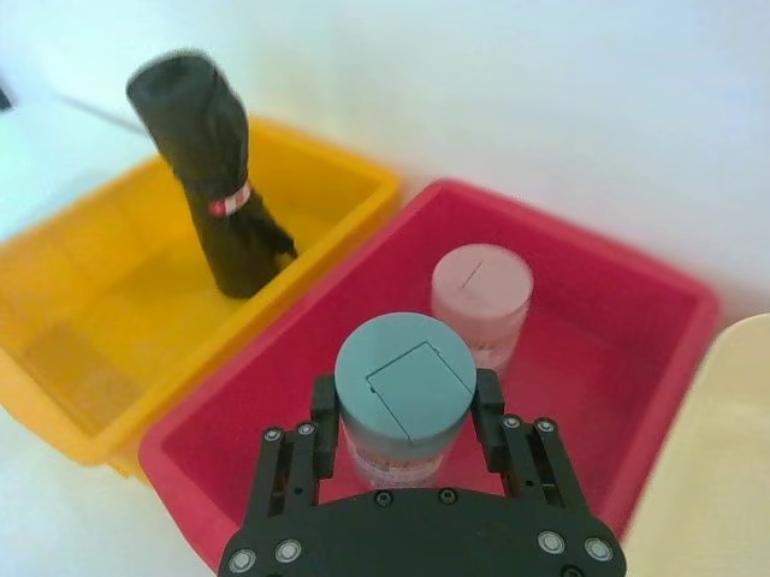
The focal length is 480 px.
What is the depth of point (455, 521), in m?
0.101
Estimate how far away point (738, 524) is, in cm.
23.4
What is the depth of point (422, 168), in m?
0.334
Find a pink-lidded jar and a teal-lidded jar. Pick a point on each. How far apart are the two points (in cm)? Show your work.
Pink-lidded jar: pixel (481, 302), depth ≈ 23.0 cm
Teal-lidded jar: pixel (406, 385), depth ≈ 15.6 cm
Difference across the image ≈ 4.7 cm
Depth difference = 23.0 − 15.6 = 7.4 cm
Straight-line distance = √(difference across the image² + depth difference²) = √(4.7² + 7.4²) = 8.8 cm
